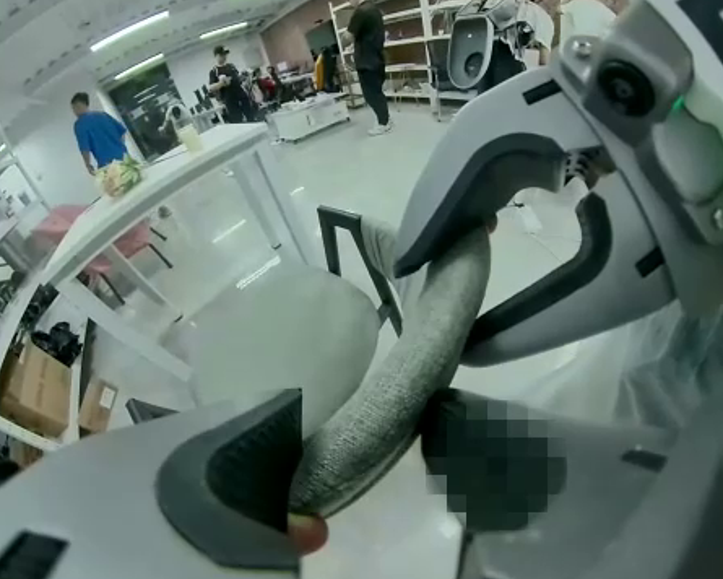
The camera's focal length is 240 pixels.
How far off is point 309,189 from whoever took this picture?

195.1cm

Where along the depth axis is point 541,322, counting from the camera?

8.2cm

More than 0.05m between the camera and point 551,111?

yes

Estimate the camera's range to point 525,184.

11.5cm

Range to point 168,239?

195.9cm

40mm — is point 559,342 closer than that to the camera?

no

